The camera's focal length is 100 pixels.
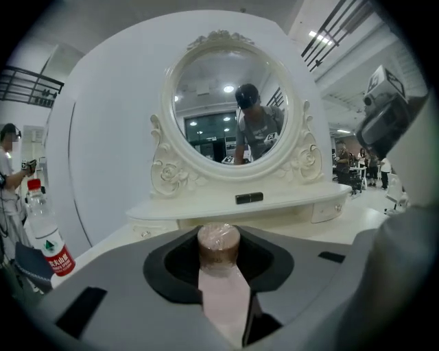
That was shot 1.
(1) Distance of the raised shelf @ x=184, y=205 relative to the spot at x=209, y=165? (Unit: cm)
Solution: 14.6
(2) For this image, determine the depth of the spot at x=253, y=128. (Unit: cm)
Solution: 35.3
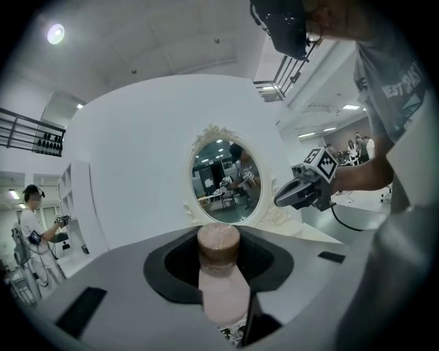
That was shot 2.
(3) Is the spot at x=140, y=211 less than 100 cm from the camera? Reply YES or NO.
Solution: YES
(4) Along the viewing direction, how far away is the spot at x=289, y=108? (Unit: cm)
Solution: 216.1
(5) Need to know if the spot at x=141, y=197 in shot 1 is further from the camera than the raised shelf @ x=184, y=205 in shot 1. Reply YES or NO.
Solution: YES
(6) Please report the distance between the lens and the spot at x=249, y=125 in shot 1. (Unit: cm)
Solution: 35.4
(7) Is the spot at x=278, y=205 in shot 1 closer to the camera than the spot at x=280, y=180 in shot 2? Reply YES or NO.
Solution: YES
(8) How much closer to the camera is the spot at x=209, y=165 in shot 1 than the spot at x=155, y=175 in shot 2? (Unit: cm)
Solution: 31.0
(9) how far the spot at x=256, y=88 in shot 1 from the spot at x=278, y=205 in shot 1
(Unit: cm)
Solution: 43.6
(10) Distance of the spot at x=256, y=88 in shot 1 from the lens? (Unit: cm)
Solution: 32.9
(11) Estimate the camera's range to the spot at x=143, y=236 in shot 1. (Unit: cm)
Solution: 21.8
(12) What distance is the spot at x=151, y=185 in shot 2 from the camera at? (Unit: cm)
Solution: 64.1
